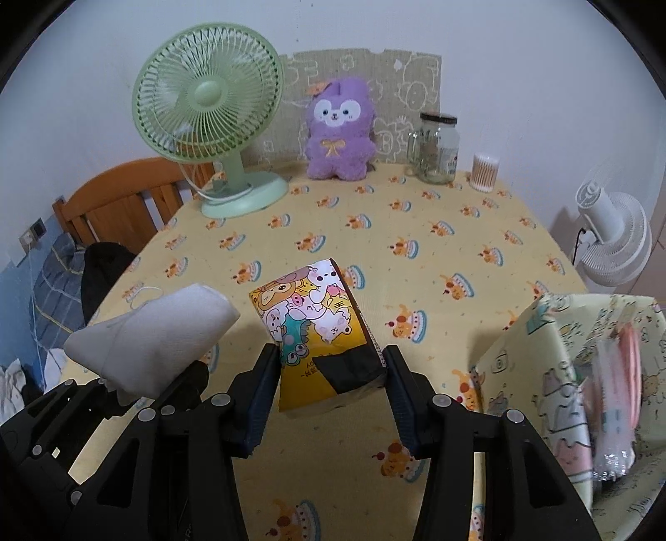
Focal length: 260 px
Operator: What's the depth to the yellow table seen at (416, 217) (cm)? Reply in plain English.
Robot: The depth is 35.4 cm.
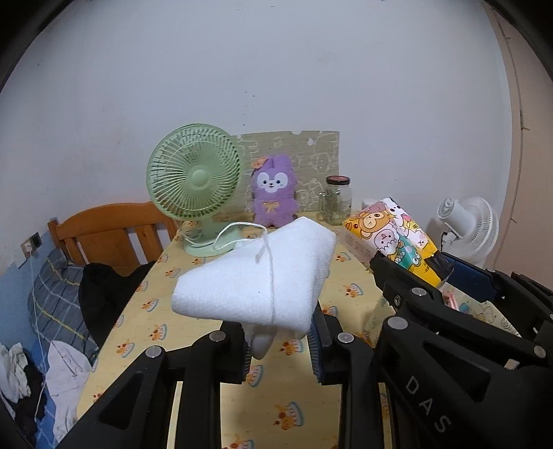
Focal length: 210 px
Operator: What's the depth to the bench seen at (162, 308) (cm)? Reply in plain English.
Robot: The depth is 36.6 cm.
